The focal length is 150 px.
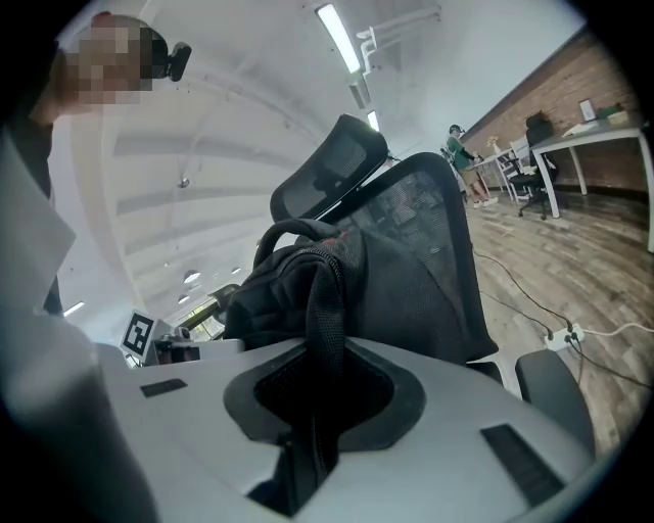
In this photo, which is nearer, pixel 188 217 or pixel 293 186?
pixel 293 186

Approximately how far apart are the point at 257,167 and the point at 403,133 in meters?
4.75

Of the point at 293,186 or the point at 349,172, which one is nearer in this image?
the point at 349,172

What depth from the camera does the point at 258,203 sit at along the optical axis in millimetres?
5441

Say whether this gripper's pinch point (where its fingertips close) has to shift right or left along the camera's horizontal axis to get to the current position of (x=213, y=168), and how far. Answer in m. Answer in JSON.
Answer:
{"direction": "left", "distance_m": 2.605}

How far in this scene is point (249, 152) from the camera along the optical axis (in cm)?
294.1

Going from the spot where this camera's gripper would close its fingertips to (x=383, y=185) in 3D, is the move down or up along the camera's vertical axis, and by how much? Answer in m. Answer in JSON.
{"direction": "up", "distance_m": 0.241}

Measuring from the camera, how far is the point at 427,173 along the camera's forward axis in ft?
0.93

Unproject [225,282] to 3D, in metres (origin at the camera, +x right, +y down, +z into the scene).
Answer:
(-5.676, 1.185, 7.719)

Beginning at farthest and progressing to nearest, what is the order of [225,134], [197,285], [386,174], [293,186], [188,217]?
1. [197,285]
2. [188,217]
3. [225,134]
4. [293,186]
5. [386,174]

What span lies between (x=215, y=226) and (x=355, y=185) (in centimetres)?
611.3

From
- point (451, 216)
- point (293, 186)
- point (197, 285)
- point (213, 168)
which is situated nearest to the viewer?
point (451, 216)

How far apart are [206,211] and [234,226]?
1914 millimetres

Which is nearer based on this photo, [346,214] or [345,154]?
[345,154]

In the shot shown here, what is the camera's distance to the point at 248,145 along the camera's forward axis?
2.71 meters

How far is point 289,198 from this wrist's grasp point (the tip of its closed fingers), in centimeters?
41.3

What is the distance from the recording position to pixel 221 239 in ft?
19.29

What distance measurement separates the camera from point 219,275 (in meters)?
6.91

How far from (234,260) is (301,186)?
845.2 cm

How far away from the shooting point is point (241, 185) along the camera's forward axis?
4175 mm

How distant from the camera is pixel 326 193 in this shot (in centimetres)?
38.6

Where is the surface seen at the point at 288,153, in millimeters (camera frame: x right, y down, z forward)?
(-1088, -3076, 3833)

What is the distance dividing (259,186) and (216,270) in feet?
14.97

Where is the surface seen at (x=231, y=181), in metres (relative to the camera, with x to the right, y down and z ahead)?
(-2.680, -2.253, 3.665)

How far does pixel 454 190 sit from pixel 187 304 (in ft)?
29.19

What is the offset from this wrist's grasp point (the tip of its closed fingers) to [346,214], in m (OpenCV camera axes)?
(0.063, -0.185, 0.312)

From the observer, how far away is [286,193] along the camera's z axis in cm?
42.8
